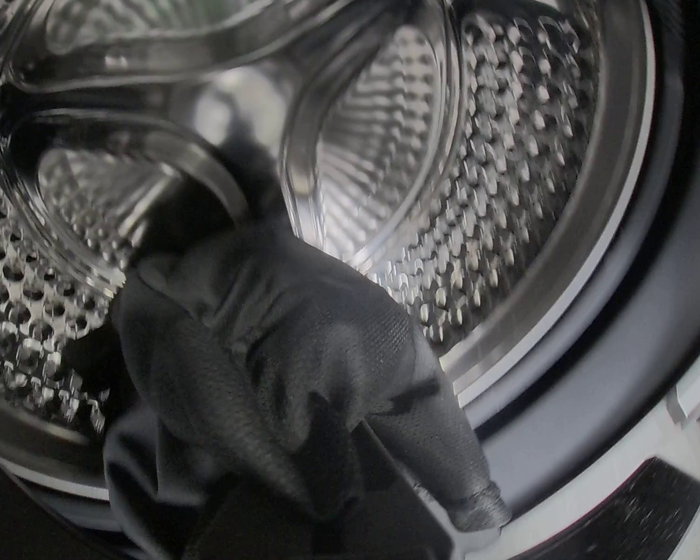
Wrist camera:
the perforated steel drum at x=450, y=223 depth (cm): 29.6
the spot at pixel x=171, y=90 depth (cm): 11.9
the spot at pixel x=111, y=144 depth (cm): 12.3
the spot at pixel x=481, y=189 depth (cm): 25.7
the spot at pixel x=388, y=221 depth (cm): 33.8
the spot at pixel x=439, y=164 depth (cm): 29.8
